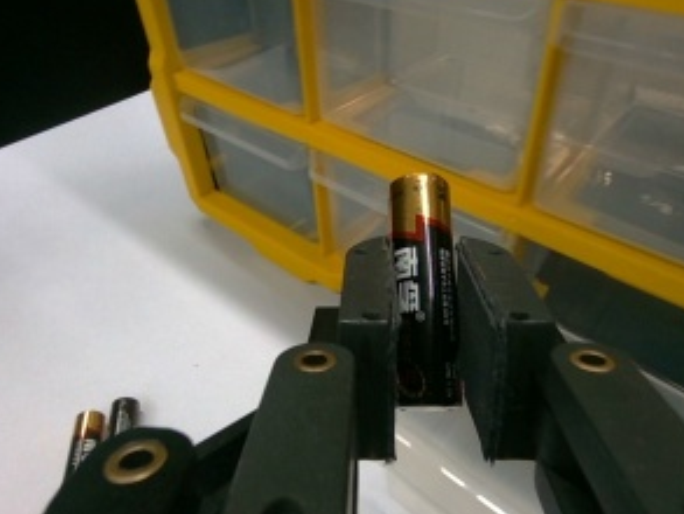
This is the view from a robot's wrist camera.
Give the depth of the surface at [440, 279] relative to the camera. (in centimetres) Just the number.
8.8
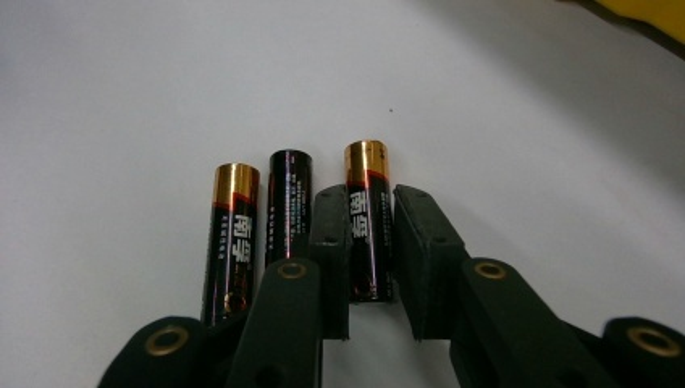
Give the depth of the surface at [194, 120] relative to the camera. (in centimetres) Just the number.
13.0
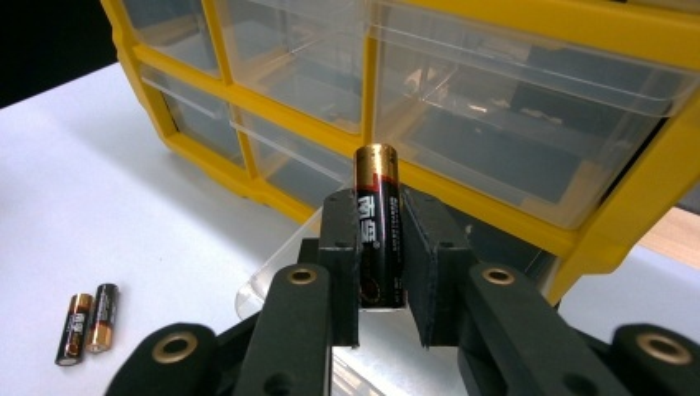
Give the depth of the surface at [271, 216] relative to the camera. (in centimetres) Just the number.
32.9
